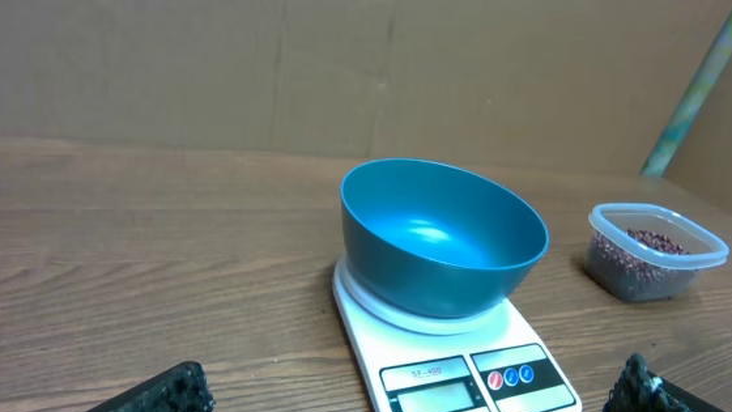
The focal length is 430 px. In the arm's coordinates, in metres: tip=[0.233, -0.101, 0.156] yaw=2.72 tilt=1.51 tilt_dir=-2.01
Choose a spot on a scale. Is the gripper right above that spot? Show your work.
Scale: at (471, 390)
Where the gripper would land: below the picture
Error right in the picture: about 0.077 m
Error up in the picture: about 0.136 m
Picture right, in the arm's axes = (cos(yaw), sin(yaw)) = (cos(2.72), sin(2.72)) = (-0.912, 0.409)
Picture up, in the arm's axes = (-sin(yaw), cos(yaw)) = (-0.409, -0.912)
Move = error right * picture right + error up * picture up = 0.077 * (-0.912, 0.409) + 0.136 * (-0.409, -0.912) = (-0.126, -0.093) m
Goal = tip + move = (0.233, -0.101) + (-0.126, -0.093) = (0.107, -0.194) m
Length of the move = sqrt((-0.126)^2 + (-0.093)^2) = 0.157 m
Lined up (within 0.02 m)? 0.157 >= 0.02, so no
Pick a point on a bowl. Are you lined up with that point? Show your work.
Bowl: at (447, 236)
Where the gripper would land: below the picture
Error right in the picture: about 0.061 m
Error up in the picture: about 0.297 m
Picture right, in the arm's axes = (cos(yaw), sin(yaw)) = (cos(2.72), sin(2.72)) = (-0.912, 0.409)
Picture up, in the arm's axes = (-sin(yaw), cos(yaw)) = (-0.409, -0.912)
Move = error right * picture right + error up * picture up = 0.061 * (-0.912, 0.409) + 0.297 * (-0.409, -0.912) = (-0.177, -0.246) m
Goal = tip + move = (0.233, -0.101) + (-0.177, -0.246) = (0.056, -0.347) m
Length of the move = sqrt((-0.177)^2 + (-0.246)^2) = 0.303 m
Lined up (within 0.02 m)? 0.303 >= 0.02, so no
